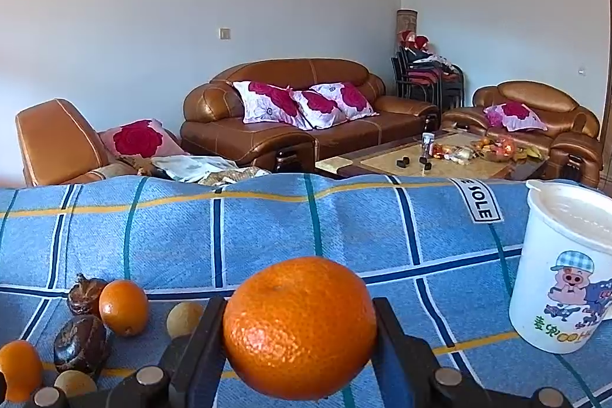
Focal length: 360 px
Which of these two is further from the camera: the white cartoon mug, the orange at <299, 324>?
white cartoon mug
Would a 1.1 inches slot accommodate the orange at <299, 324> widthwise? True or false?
false
